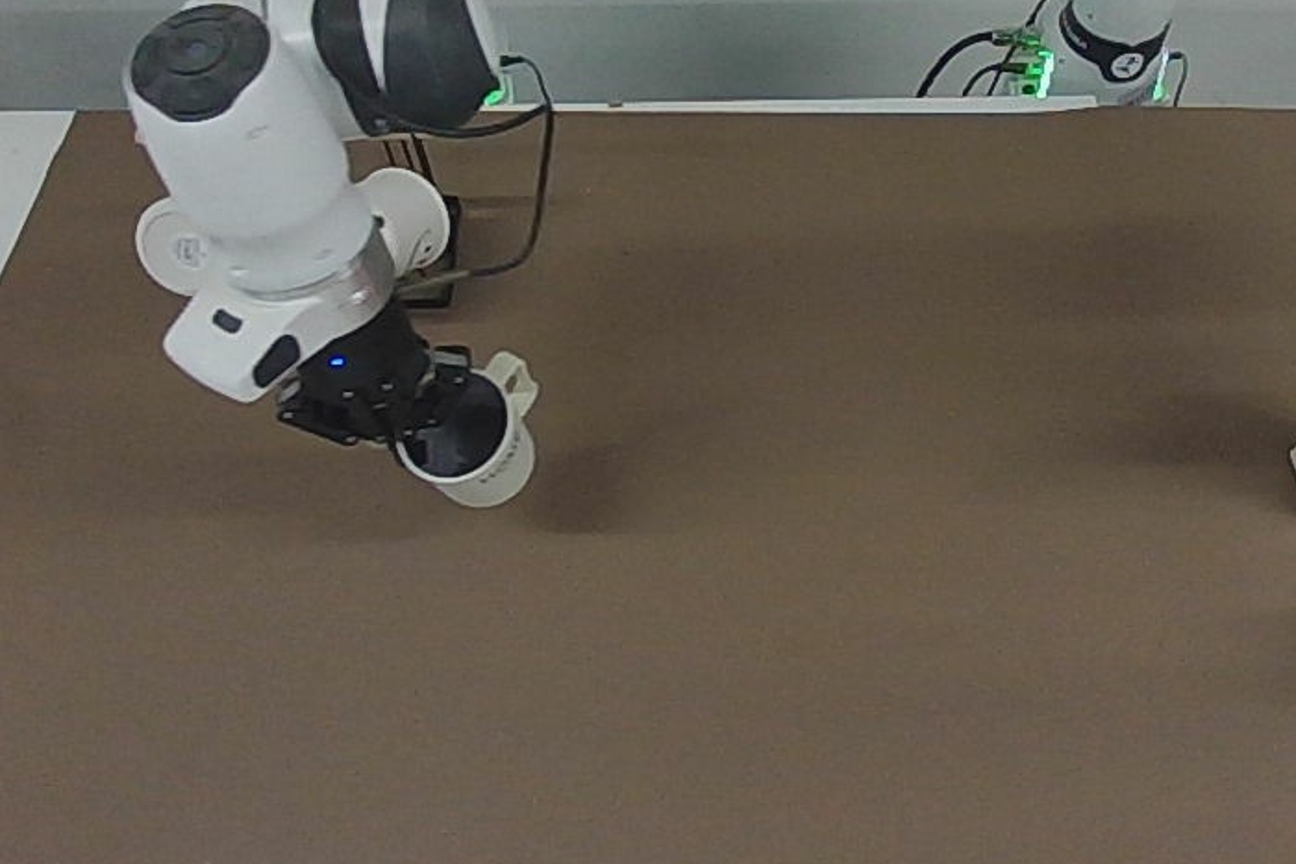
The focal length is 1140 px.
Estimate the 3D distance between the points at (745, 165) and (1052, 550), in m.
0.51
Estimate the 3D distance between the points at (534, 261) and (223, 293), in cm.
49.0
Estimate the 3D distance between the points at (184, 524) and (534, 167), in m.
0.48
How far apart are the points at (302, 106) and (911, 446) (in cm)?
60.4
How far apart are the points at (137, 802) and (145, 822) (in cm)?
1.7
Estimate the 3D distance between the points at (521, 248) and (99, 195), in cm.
44.1
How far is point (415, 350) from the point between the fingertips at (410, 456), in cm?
12.3
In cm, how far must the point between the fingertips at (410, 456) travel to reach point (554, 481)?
17.3
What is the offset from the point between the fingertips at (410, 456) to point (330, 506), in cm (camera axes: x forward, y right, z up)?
13.8, -11.1, -5.8
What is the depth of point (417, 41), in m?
0.62
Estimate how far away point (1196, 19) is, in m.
1.97
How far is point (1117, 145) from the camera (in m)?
1.21
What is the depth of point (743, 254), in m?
1.13
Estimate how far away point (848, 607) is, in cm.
91.4
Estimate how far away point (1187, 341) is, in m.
1.07
